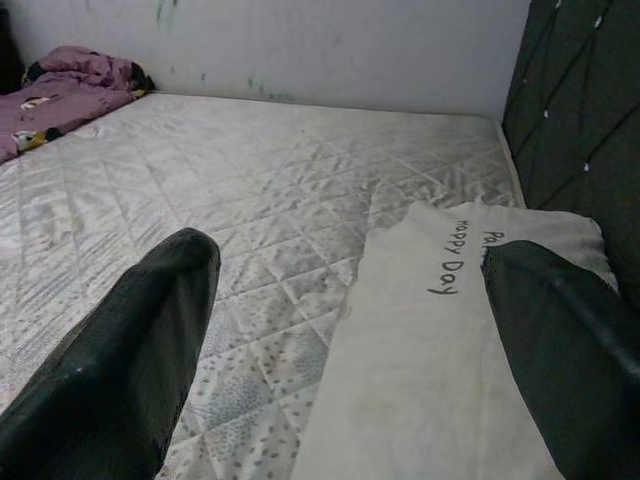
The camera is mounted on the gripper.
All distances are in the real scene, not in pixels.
line length pixel [514, 424] to pixel [256, 343] = 38.0 centimetres
pixel [256, 343] distance from viewpoint = 60.3 centimetres
closer to viewer pixel [392, 347] vs pixel [514, 424] = Pixel [514, 424]
estimated depth of pixel [549, 142] = 79.4 centimetres
pixel [78, 266] depth from viewpoint = 74.3 centimetres
depth to pixel [524, 307] = 8.6 centimetres
pixel [27, 173] camera range = 105.5 centimetres
